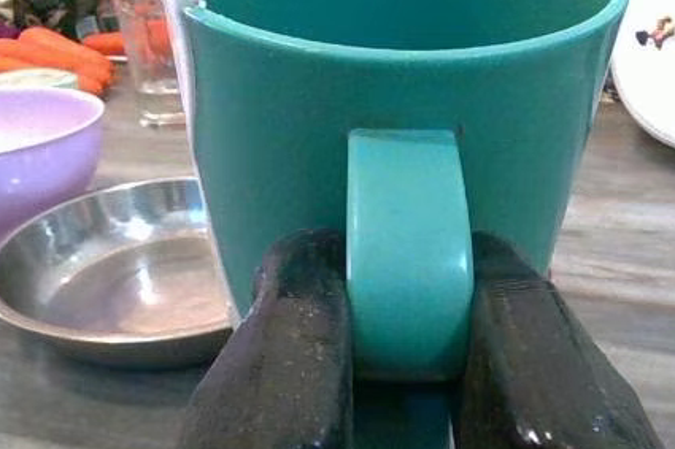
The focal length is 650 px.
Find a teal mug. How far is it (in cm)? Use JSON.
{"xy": [397, 70], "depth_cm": 8.2}
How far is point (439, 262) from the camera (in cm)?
7.5
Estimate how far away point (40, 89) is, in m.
0.410
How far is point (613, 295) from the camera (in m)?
0.310
